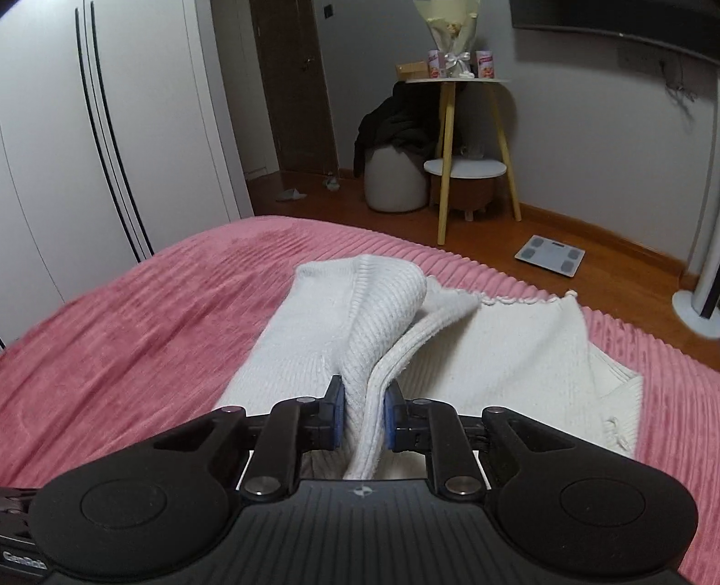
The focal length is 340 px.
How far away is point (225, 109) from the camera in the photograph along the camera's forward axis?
1.203 meters

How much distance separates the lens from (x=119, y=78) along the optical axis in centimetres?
83.1

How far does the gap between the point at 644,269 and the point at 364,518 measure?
167.8 centimetres

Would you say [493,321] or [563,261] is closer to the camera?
[493,321]

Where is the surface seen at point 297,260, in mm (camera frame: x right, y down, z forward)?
(-79, -41, 425)

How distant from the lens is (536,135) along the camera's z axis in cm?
134.5

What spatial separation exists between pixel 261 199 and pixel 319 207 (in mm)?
643

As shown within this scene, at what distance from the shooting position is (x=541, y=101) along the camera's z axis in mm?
1239

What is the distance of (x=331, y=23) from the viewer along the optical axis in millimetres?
1829

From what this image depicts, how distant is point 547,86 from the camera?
1173 millimetres

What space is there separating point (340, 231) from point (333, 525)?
0.464 meters

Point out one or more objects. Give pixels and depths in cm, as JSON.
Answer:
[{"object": "white knit sweater", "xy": [509, 358], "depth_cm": 22.3}]

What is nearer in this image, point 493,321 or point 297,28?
point 493,321

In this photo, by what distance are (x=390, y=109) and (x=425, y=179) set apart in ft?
1.356

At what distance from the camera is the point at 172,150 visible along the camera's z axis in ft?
3.625

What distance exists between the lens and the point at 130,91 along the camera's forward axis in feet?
2.916

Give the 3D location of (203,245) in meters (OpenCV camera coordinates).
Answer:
(-0.266, -0.082, 0.530)

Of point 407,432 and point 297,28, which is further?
point 297,28
